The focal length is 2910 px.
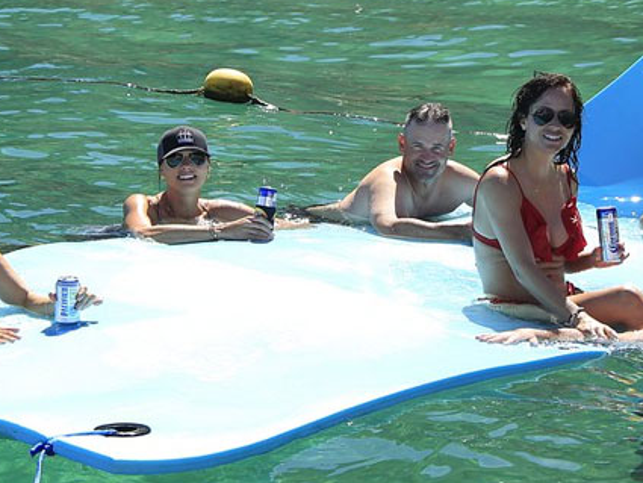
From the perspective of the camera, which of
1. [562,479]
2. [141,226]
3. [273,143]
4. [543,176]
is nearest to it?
[562,479]

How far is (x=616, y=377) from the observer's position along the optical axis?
1342 centimetres

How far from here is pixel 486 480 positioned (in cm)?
1146

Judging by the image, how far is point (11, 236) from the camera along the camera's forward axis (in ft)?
59.7

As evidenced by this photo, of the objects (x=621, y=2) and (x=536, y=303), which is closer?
(x=536, y=303)

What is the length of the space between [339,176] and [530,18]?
36.8ft

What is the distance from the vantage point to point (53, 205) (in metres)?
19.5

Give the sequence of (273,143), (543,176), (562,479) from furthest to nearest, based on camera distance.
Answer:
(273,143) > (543,176) > (562,479)

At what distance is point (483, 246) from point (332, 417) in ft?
8.20

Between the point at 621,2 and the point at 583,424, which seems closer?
the point at 583,424

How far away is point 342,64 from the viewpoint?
29.0 m

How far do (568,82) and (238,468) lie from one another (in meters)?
3.47

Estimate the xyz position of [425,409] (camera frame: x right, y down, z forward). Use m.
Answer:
(0.46, 0.74, 12.81)

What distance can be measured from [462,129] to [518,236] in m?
10.3

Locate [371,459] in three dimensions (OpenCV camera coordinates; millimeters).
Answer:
(203, 885, 11819)

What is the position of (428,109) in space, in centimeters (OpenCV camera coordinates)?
(65, -79, 1753)

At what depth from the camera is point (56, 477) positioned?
11.5 metres

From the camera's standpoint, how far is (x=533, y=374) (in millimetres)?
13583

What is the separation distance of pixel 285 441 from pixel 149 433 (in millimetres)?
573

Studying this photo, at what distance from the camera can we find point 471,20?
32139 millimetres

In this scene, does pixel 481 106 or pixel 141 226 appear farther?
pixel 481 106

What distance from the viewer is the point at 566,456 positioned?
1185cm

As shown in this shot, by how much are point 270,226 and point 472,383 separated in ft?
14.0
